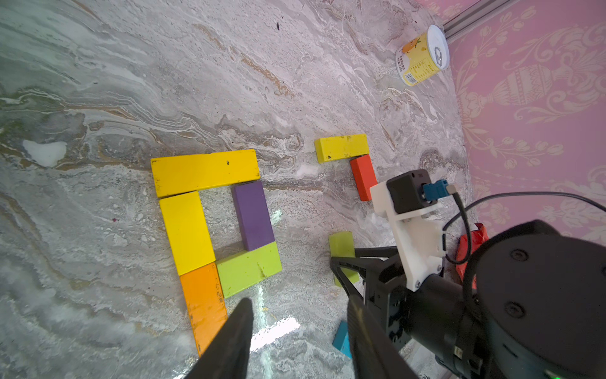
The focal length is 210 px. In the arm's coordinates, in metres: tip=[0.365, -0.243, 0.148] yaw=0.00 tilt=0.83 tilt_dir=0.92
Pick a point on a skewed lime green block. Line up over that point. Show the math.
Skewed lime green block: pixel (247, 267)
Spot straight below the gripper: (228, 264)
Offset right in the image ≈ 0.018 m
Offset up in the image ≈ -0.004 m
Image right, in the arm's axes = (cos(yaw), sin(yaw)) = (cos(0.00), sin(0.00)) = (1.000, 0.000)
Image up, in the arm's axes = (-sin(yaw), cos(yaw)) = (0.000, 1.000)
Move = offset right * image right + offset up * image up = 0.018 * (1.000, 0.000) + (-0.004) * (0.000, 1.000) = (0.018, -0.004) m
Goal = tip + move = (0.365, -0.243) + (0.018, -0.004) = (0.383, -0.247) m
Length of the move = sqrt(0.018^2 + (-0.004)^2) = 0.018 m
Lined up to begin with (within 0.02 m)? 0.018 < 0.02, so yes
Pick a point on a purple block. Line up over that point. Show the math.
Purple block: pixel (255, 229)
Spot straight below the gripper: (228, 264)
Offset right in the image ≈ 0.025 m
Offset up in the image ≈ 0.029 m
Image right, in the arm's axes = (cos(yaw), sin(yaw)) = (cos(0.00), sin(0.00)) = (1.000, 0.000)
Image up, in the arm's axes = (-sin(yaw), cos(yaw)) = (0.000, 1.000)
Move = offset right * image right + offset up * image up = 0.025 * (1.000, 0.000) + 0.029 * (0.000, 1.000) = (0.025, 0.029) m
Goal = tip + move = (0.365, -0.243) + (0.025, 0.029) = (0.390, -0.214) m
Length of the move = sqrt(0.025^2 + 0.029^2) = 0.038 m
Lined up to begin with (within 0.02 m)? 0.038 >= 0.02, so no
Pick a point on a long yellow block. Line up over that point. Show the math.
Long yellow block: pixel (184, 174)
Spot straight below the gripper: (228, 264)
Offset right in the image ≈ -0.041 m
Offset up in the image ≈ 0.073 m
Image right, in the arm's axes = (cos(yaw), sin(yaw)) = (cos(0.00), sin(0.00)) = (1.000, 0.000)
Image up, in the arm's axes = (-sin(yaw), cos(yaw)) = (0.000, 1.000)
Move = offset right * image right + offset up * image up = -0.041 * (1.000, 0.000) + 0.073 * (0.000, 1.000) = (-0.041, 0.073) m
Goal = tip + move = (0.365, -0.243) + (-0.041, 0.073) = (0.324, -0.170) m
Length of the move = sqrt((-0.041)^2 + 0.073^2) = 0.084 m
Lined up to begin with (within 0.02 m)? 0.084 >= 0.02, so no
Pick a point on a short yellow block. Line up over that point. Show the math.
Short yellow block: pixel (346, 146)
Spot straight below the gripper: (228, 264)
Offset right in the image ≈ 0.150 m
Offset up in the image ≈ 0.131 m
Image right, in the arm's axes = (cos(yaw), sin(yaw)) = (cos(0.00), sin(0.00)) = (1.000, 0.000)
Image up, in the arm's axes = (-sin(yaw), cos(yaw)) = (0.000, 1.000)
Move = offset right * image right + offset up * image up = 0.150 * (1.000, 0.000) + 0.131 * (0.000, 1.000) = (0.150, 0.131) m
Goal = tip + move = (0.365, -0.243) + (0.150, 0.131) = (0.515, -0.112) m
Length of the move = sqrt(0.150^2 + 0.131^2) = 0.199 m
Lined up to begin with (within 0.02 m)? 0.199 >= 0.02, so no
